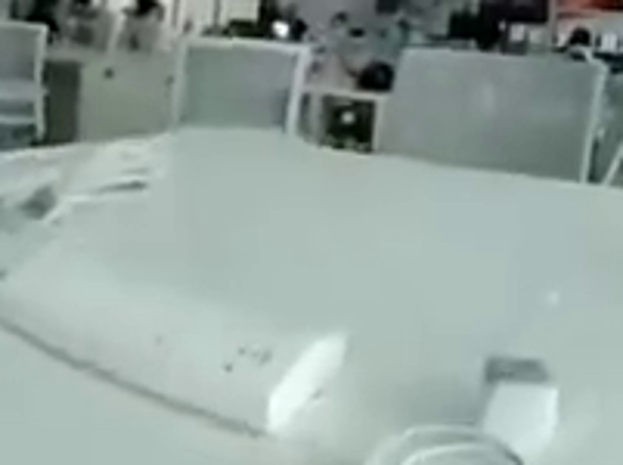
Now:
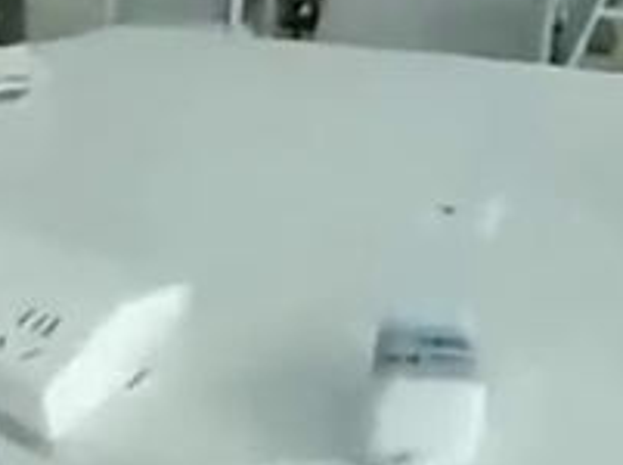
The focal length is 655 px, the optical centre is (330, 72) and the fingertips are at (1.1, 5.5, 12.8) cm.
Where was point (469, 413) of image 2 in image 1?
[547, 406]
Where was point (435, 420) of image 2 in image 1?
[525, 411]
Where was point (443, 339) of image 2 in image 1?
[528, 363]
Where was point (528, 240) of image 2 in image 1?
[588, 315]
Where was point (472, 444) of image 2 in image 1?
[551, 427]
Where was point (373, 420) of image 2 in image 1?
[484, 415]
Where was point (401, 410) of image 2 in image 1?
[502, 407]
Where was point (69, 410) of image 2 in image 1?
[283, 411]
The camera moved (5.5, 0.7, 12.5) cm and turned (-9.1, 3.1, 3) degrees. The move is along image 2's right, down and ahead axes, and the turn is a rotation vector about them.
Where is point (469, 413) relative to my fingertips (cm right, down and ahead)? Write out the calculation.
Match in image 1: (547, 406)
Lens distortion: too large to triangulate
Depth by eye ≈ 17.4 cm
Right of the camera ≈ 4.2 cm
Down from the camera ≈ 10.2 cm
Offset = (right, down, depth) − fingertips = (4.2, 10.2, 17.4) − (1.1, 5.5, 12.8) = (3.1, 4.7, 4.6) cm
If I closed now, would that point be between the fingertips? no
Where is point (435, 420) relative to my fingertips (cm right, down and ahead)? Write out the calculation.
Match in image 1: (525, 411)
Lens distortion: too large to triangulate
Depth by eye ≈ 17.3 cm
Right of the camera ≈ 3.1 cm
Down from the camera ≈ 10.3 cm
Offset = (right, down, depth) − fingertips = (3.1, 10.3, 17.3) − (1.1, 5.5, 12.8) = (2.0, 4.8, 4.5) cm
If I closed now, would that point be between the fingertips? no
